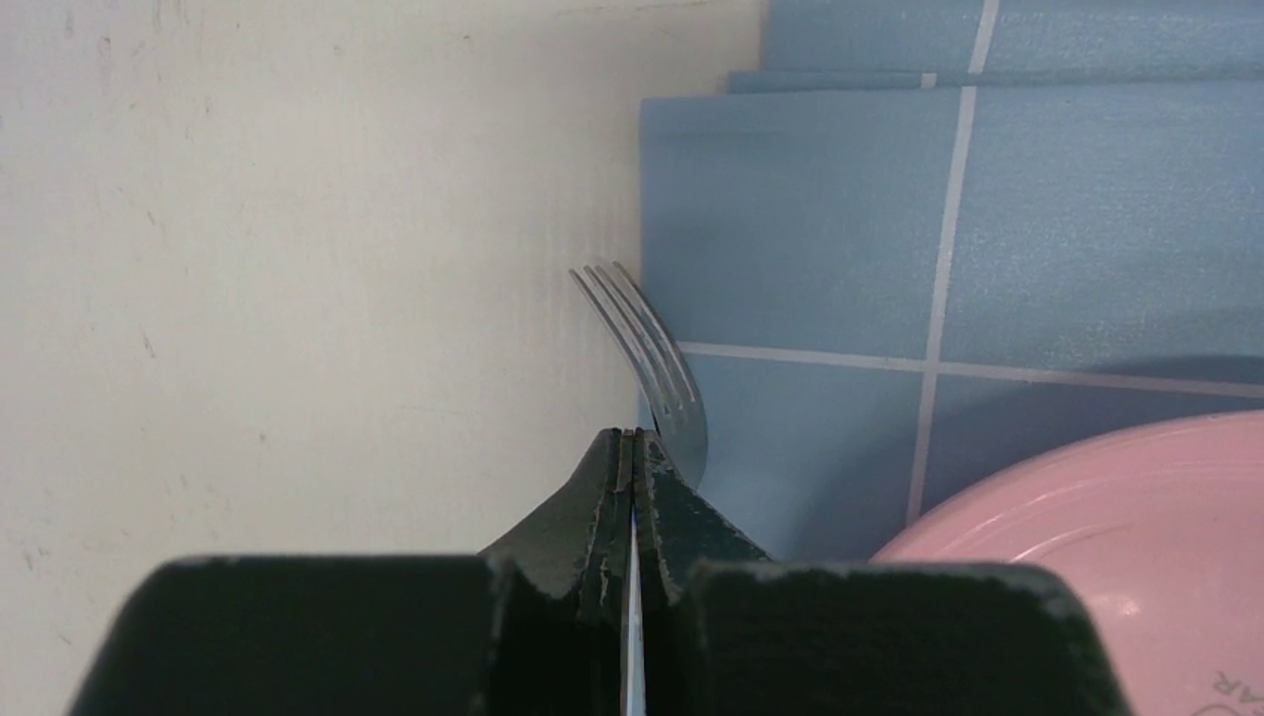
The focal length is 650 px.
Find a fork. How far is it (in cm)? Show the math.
Pixel: (607, 287)
Opposite edges: (599, 265), (706, 462)
Span in pixels = sqrt((706 - 599)^2 + (462 - 265)^2) = 224 px
Actual span: about 6.0 cm
Depth = focal length * actual span / span in pixels = 650 * 6.0 / 224 = 17.4 cm
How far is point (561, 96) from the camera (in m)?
0.173
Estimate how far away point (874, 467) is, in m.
0.163
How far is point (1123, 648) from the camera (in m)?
0.147
